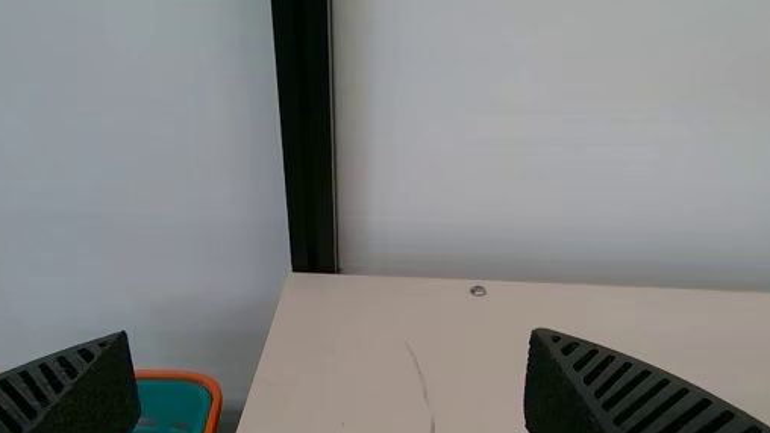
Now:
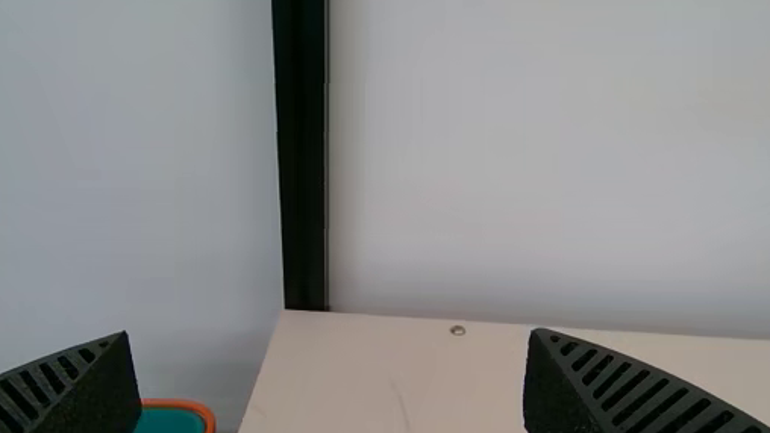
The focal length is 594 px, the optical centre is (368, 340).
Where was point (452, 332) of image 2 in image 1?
[472, 293]
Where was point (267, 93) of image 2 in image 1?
[265, 36]
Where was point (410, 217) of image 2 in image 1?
[423, 170]
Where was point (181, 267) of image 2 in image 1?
[181, 231]
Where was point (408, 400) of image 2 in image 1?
[425, 367]
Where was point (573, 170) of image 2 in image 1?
[601, 114]
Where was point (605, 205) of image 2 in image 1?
[635, 152]
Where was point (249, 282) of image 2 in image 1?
[254, 245]
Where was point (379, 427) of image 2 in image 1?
[395, 397]
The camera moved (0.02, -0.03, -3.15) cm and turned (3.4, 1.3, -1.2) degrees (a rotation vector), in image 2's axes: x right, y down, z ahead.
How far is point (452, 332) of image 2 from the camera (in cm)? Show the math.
Same point in image 1: (472, 293)
Lens distortion: small
With the camera's turn undone = (472, 293) rotated by (-3.4, -1.3, 1.2) degrees = (458, 330)
Disparity in x = 458 - 452 = 6 px, too small to triangulate
Depth by eye ~ 54.6 cm
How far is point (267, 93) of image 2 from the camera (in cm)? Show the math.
Same point in image 1: (265, 36)
Lens distortion: small
With the camera's turn undone = (265, 36) rotated by (-3.4, -1.3, 1.2) degrees = (260, 76)
Disparity in y = 76 - 93 = -17 px
Pixels from centre = 76 - 340 = -264 px
Depth = (focal length * move down - pixels from centre * move ahead) / disparity = (594 * (-0.03) - (-264) * (-3.15)) / (-17) = (-17.82 - 831.6) / (-17) = -849.42 / (-17) = 50.0 cm
